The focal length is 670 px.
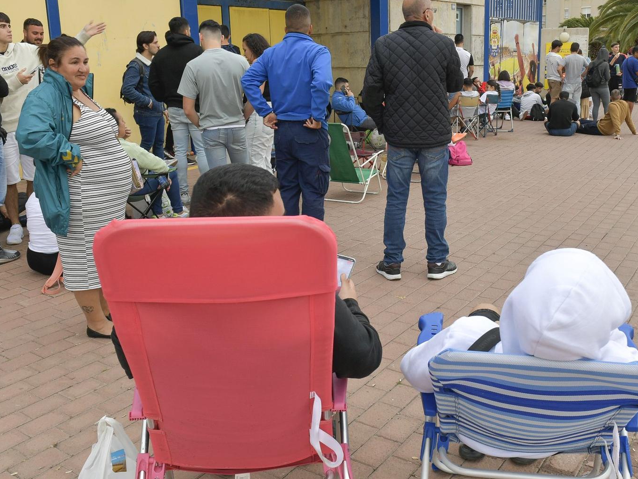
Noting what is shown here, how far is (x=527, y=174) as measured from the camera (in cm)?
943

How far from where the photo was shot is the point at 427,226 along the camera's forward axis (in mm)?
5156

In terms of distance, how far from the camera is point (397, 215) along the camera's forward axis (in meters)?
5.16

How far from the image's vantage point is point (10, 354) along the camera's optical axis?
164 inches

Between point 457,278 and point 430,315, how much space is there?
2.56 m

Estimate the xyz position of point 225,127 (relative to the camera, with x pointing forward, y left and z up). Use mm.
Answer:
(6306, 859, 1038)

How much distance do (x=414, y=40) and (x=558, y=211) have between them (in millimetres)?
3325

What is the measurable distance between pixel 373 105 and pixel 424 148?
51 centimetres

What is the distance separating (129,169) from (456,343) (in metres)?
2.65

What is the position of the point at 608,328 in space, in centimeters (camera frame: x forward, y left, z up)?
(182, -80, -25)

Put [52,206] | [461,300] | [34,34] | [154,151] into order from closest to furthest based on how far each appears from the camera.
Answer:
[52,206]
[461,300]
[34,34]
[154,151]

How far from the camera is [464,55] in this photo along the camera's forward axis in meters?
11.7

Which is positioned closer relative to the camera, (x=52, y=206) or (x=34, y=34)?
(x=52, y=206)

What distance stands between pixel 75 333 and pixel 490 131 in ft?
37.4

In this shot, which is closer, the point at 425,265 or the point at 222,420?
the point at 222,420

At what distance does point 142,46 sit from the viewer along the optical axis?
7.81 metres

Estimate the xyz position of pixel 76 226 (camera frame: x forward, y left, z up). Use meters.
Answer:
(4.04, 1.40, 0.08)

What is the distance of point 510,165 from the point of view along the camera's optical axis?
10.2m

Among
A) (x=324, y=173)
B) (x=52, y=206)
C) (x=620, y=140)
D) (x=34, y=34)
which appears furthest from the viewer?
(x=620, y=140)

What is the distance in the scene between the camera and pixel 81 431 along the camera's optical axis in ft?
10.8

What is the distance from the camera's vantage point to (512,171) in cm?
969

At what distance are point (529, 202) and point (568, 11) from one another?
247 feet

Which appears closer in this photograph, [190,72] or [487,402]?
[487,402]
